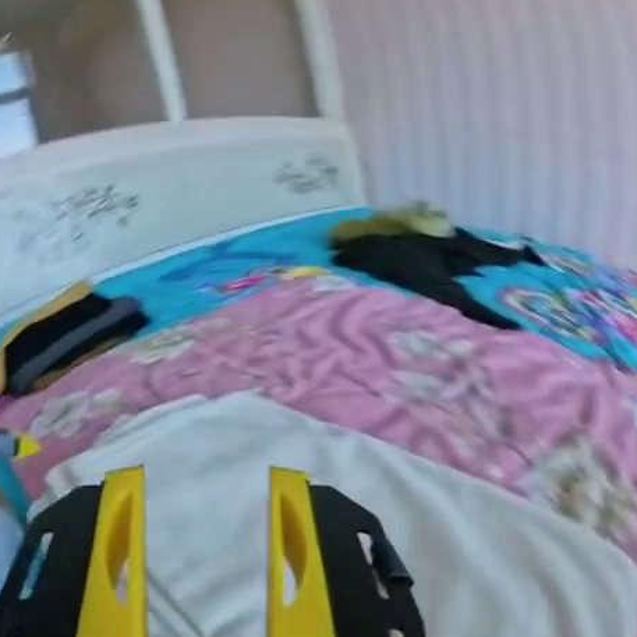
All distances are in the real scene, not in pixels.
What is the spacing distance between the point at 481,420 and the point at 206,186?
51.18 inches

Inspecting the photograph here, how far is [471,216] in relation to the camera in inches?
76.03

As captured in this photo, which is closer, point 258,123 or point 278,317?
point 278,317

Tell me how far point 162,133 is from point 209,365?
3.548 feet

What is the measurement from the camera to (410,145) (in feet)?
6.573

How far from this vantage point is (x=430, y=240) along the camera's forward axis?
1314mm

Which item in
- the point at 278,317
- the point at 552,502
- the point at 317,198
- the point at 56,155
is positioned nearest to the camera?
the point at 552,502

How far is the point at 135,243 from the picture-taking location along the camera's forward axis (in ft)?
4.148

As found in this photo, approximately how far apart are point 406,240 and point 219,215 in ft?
2.268

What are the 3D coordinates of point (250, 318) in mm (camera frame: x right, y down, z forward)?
(-137, -2, 819)

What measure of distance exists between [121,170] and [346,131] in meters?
1.253

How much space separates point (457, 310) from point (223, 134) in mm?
1147

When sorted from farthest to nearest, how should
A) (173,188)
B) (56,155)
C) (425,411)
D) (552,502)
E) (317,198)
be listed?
1. (317,198)
2. (173,188)
3. (56,155)
4. (425,411)
5. (552,502)

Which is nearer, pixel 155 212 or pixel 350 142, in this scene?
pixel 155 212

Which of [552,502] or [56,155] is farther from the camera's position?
[56,155]

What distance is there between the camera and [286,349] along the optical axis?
0.679 m

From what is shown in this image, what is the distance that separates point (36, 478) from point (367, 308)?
2.217 feet

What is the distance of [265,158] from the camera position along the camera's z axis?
1.684m

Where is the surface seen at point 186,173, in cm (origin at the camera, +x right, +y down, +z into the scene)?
(-43.9, -55.2, 140.4)

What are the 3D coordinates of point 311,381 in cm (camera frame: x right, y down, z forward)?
(-1.0, 9.0, 58.6)

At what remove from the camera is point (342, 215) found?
6.321 ft

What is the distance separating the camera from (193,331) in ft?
2.627

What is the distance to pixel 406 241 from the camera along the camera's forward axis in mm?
1275
